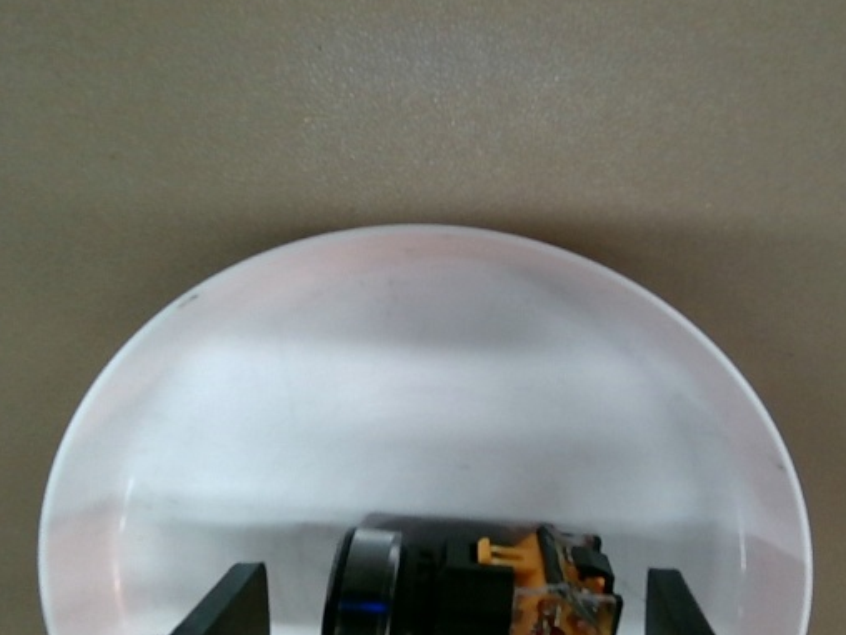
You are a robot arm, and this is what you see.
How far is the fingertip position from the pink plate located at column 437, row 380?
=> 5.3 centimetres.
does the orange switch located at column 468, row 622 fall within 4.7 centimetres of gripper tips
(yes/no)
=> Yes.
